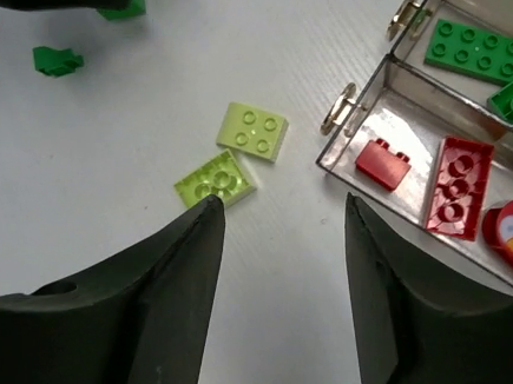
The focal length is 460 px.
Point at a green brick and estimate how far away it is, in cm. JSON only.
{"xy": [477, 53], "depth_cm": 32.2}
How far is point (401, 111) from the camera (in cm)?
33.2
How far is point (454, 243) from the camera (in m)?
0.31
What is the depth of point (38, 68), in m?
0.36
